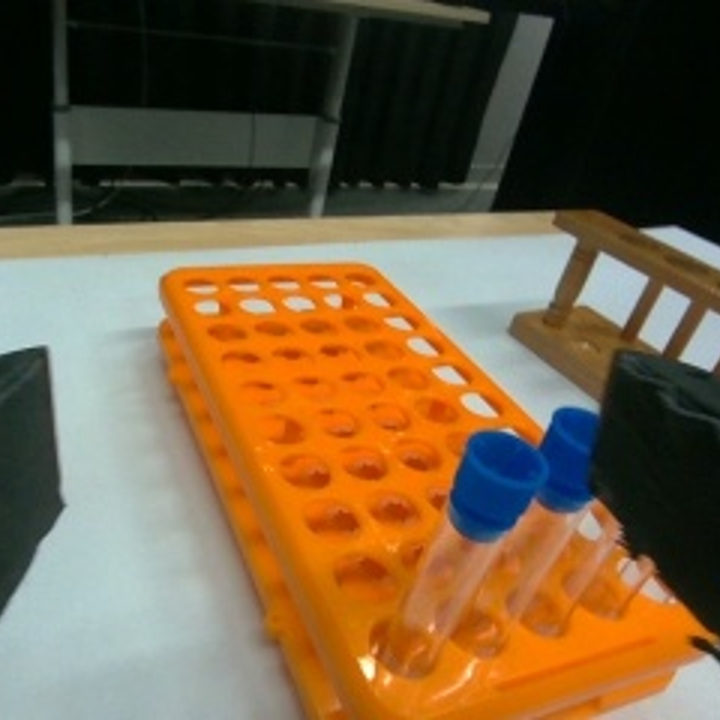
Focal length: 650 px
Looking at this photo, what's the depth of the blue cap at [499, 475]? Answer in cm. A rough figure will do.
13 cm.
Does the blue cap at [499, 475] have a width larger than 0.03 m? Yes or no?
No.
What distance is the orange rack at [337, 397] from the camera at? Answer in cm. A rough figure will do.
26 cm.
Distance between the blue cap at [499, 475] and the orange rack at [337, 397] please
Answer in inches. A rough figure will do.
5 in.
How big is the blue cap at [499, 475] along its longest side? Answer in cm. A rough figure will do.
2 cm.
